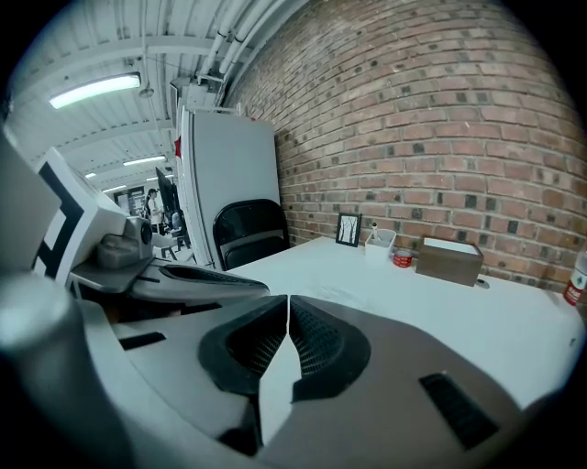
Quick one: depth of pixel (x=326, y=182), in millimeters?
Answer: 681 millimeters
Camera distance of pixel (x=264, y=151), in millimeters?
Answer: 775 millimeters
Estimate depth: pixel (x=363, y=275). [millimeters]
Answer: 391 millimeters
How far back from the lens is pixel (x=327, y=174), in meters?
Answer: 0.66 meters
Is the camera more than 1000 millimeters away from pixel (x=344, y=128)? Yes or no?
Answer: no
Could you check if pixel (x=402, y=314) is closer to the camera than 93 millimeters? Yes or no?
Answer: no
